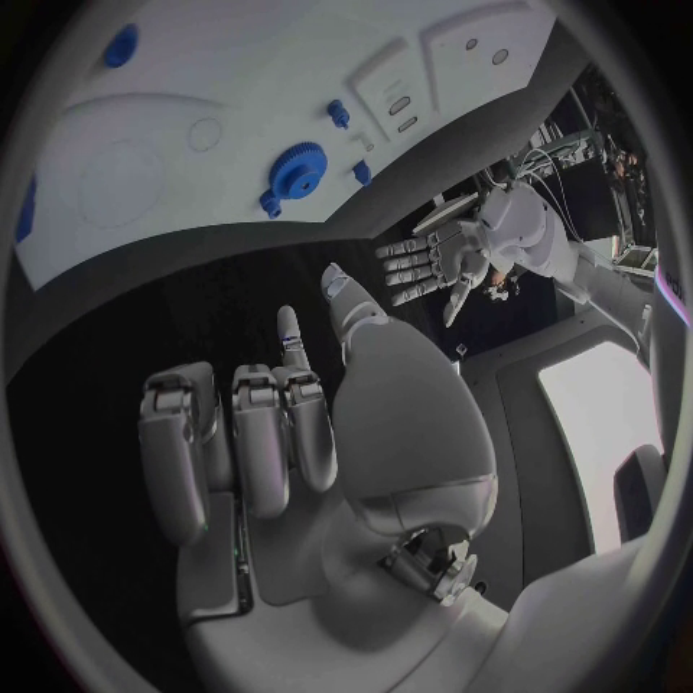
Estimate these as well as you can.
Pixel (465, 363) is at a depth of 278.5 cm.
In this image, the depth of pixel (494, 335) is roughly 238.0 cm.
The distance from the camera to pixel (293, 186) is 16.6 cm.
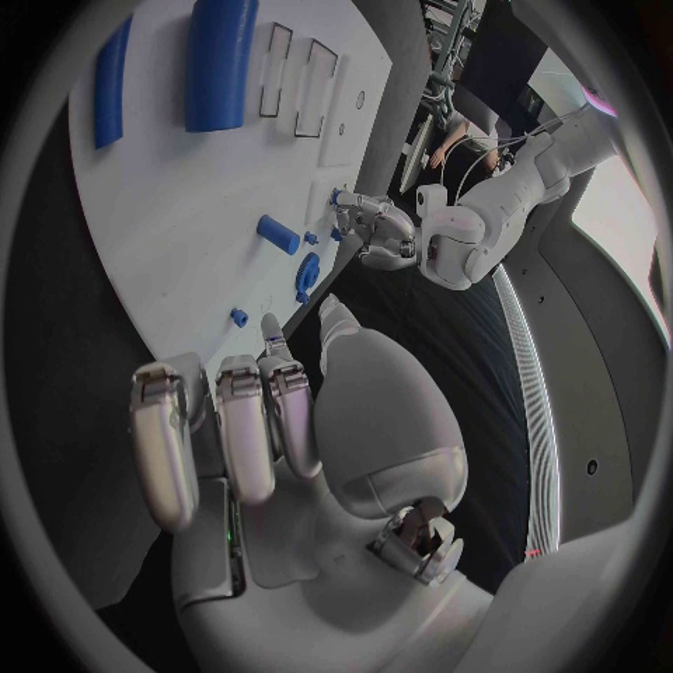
Pixel (414, 149) is at a depth of 116.7 cm.
In this image, the depth of pixel (220, 288) is roughly 14.0 cm.
The distance from the camera to pixel (387, 276) is 124.0 cm.
